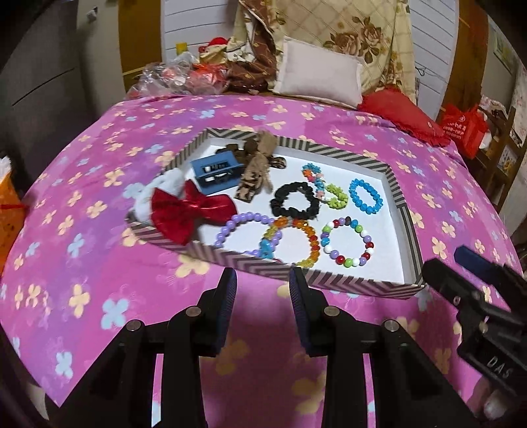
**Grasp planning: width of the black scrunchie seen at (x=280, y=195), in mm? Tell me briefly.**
Probably around 64 mm.

